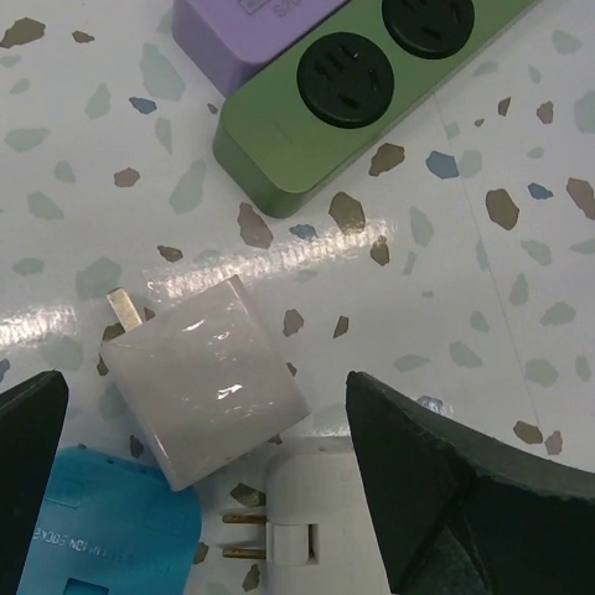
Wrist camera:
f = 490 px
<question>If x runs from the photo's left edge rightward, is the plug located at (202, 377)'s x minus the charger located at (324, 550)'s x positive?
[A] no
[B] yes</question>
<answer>A</answer>
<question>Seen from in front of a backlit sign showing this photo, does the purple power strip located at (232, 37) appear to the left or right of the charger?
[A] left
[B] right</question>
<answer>A</answer>
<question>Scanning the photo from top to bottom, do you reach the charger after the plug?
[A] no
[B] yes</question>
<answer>B</answer>
